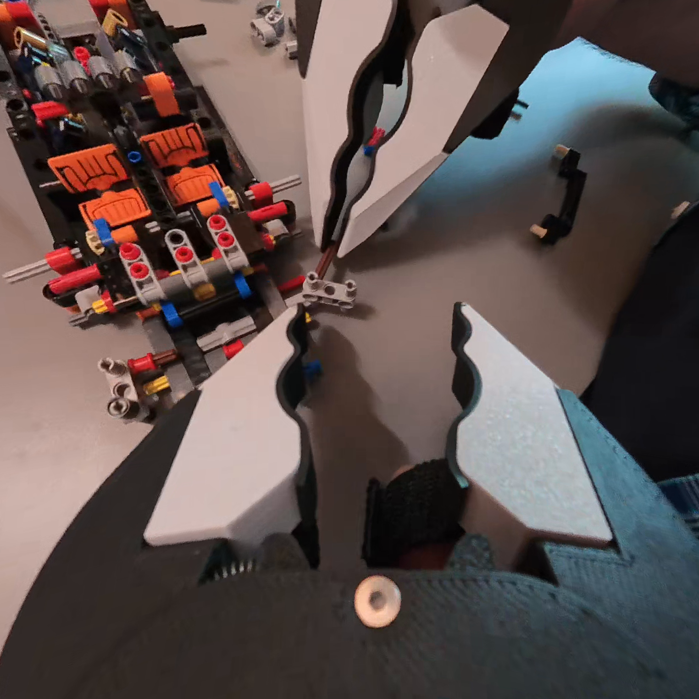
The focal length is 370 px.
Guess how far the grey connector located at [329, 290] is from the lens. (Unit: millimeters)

166mm.

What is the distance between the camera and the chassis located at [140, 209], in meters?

0.16m.

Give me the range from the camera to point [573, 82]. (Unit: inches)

11in.

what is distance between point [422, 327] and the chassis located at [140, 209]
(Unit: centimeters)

14cm.

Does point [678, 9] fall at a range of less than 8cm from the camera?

Nope.

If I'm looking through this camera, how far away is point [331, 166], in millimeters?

147mm.

